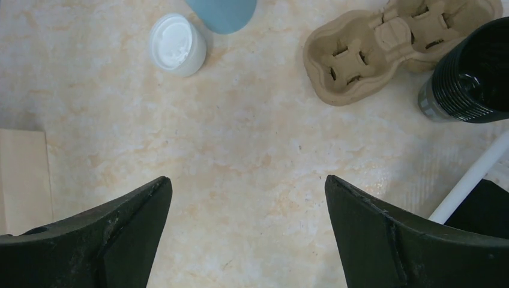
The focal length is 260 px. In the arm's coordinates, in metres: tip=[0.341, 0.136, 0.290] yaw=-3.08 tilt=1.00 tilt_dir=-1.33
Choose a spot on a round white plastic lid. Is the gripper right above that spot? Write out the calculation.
Round white plastic lid: at (172, 32)
Where the gripper would land: (295, 177)
Gap right in the image ≈ -0.195 m
Gap up in the image ≈ 0.238 m
Image right, in the arm's axes = (cos(yaw), sin(yaw)) = (cos(-3.08), sin(-3.08)) = (-0.998, -0.062)
Image up, in the arm's axes = (-sin(yaw), cos(yaw)) = (0.062, -0.998)
Move = gap right * image right + gap up * image up = -0.195 * (-0.998, -0.062) + 0.238 * (0.062, -0.998) = (0.209, -0.225) m
New position = tip + move = (0.341, 0.136) + (0.209, -0.225) = (0.550, -0.089) m
Distance to move = sqrt(0.209^2 + (-0.225)^2) = 0.307 m
Lined up (within 0.02 m)? 0.307 >= 0.02, so no
